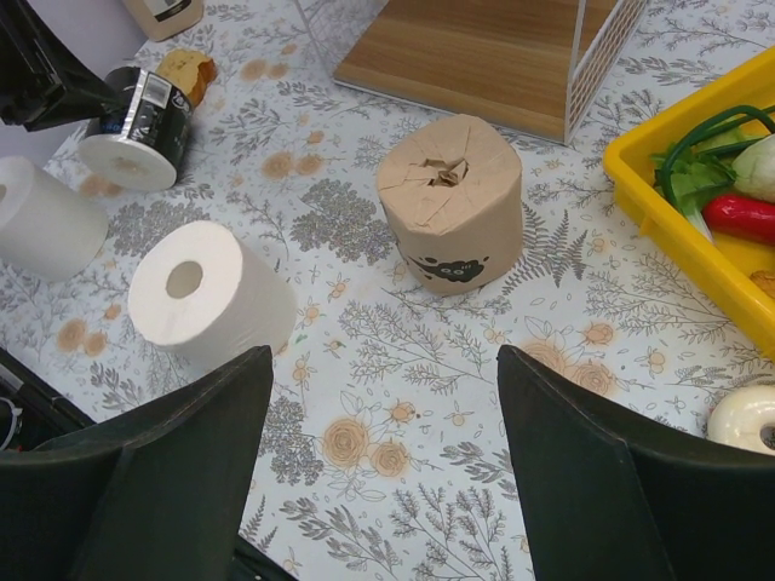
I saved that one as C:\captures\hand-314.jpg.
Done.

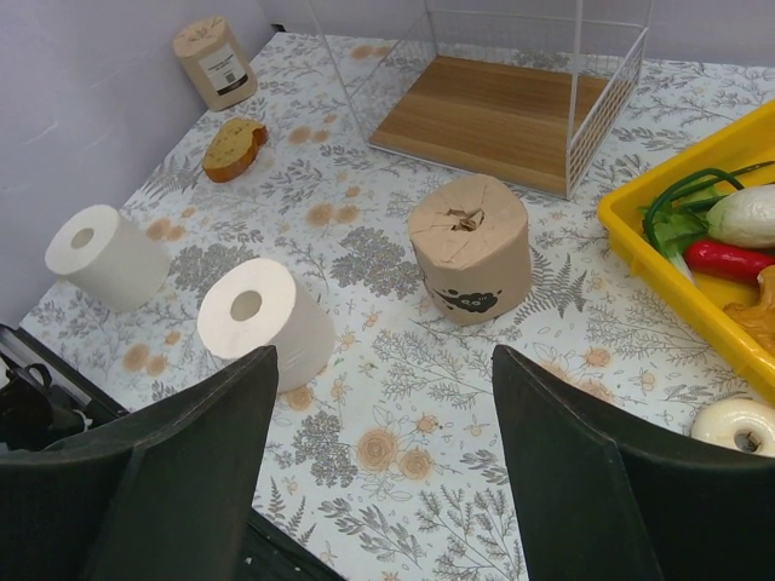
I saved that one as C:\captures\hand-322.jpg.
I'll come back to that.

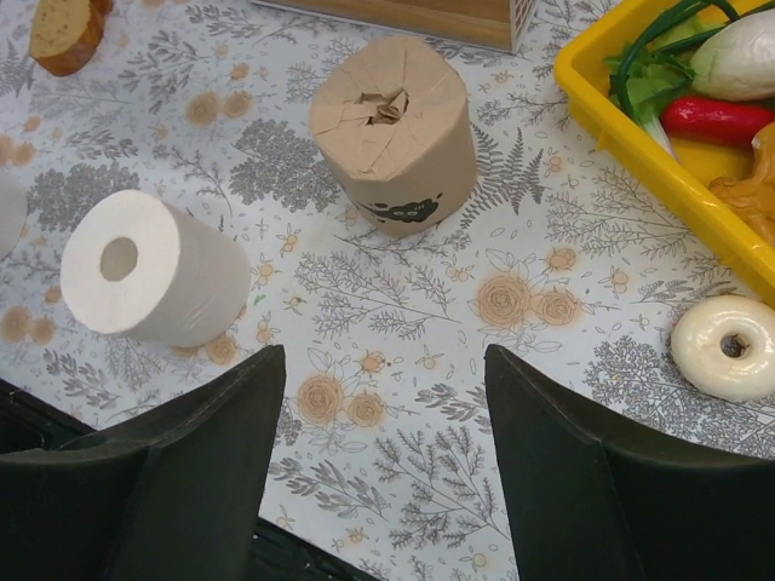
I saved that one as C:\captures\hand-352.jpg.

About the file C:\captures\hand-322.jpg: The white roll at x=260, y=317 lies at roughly 454 mm from the camera.
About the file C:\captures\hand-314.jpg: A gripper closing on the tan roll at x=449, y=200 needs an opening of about 100 mm.
